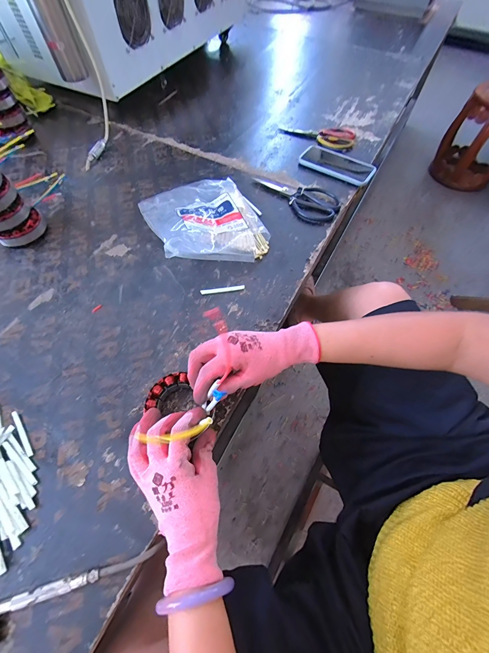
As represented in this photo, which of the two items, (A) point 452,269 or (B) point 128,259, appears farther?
(A) point 452,269

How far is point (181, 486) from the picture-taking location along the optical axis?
0.877 ft

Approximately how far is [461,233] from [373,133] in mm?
945

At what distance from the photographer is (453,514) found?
0.319 m

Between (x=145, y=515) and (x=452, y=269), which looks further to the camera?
(x=452, y=269)

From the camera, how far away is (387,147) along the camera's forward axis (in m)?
1.378

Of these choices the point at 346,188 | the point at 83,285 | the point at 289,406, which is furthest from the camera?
the point at 289,406

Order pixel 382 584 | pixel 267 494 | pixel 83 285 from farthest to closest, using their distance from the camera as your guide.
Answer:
pixel 267 494, pixel 83 285, pixel 382 584

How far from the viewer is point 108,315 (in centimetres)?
43.5

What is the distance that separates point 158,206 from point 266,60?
3.486ft

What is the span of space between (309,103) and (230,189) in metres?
0.513

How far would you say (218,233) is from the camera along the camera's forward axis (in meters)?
0.503

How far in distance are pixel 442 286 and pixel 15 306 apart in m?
1.406

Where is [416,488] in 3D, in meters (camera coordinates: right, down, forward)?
(0.230, 0.216, 0.366)

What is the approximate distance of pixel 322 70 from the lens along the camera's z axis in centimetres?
104.3

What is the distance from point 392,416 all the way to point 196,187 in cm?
57.2

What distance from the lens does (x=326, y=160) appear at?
649mm

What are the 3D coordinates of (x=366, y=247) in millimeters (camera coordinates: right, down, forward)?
(557, -363, 1259)

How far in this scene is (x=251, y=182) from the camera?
608 millimetres

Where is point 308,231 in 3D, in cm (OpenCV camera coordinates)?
(12.6, -18.7, 54.0)

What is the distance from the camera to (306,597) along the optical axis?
12.68 inches

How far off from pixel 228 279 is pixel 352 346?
0.240 m

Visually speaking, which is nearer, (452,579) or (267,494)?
(452,579)
